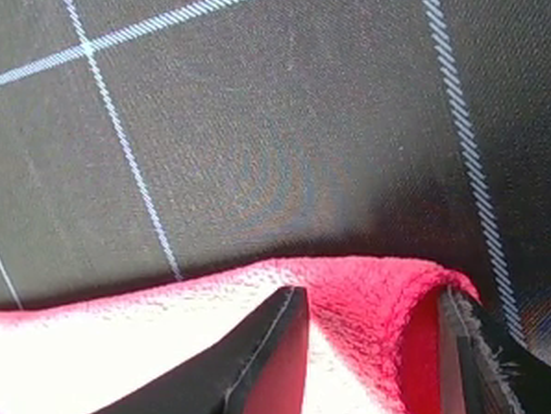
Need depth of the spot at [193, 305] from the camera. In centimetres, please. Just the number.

20.1

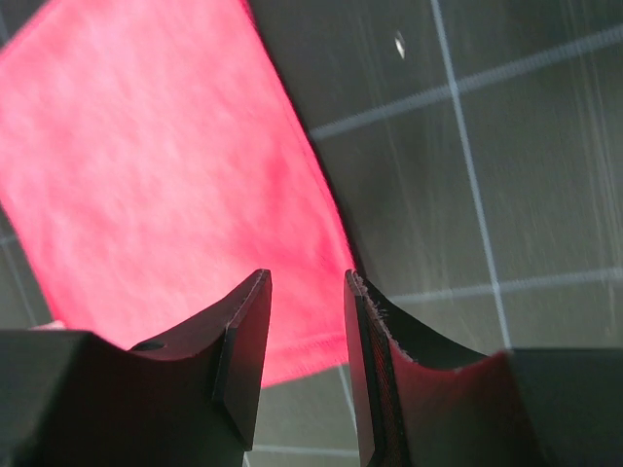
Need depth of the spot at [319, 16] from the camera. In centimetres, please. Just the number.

21.1

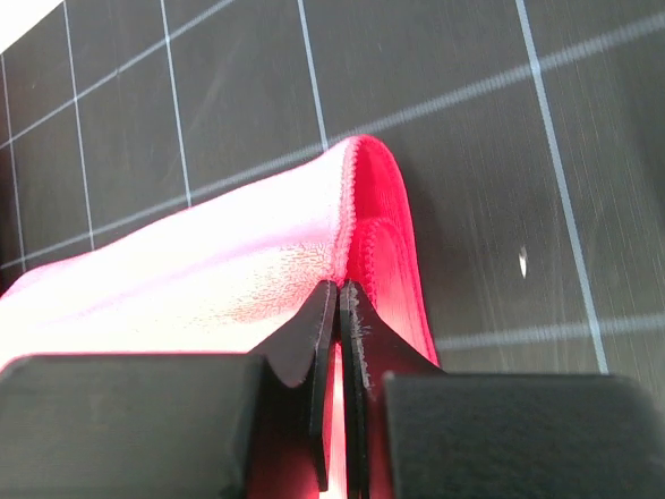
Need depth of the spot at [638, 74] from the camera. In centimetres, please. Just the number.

16.0

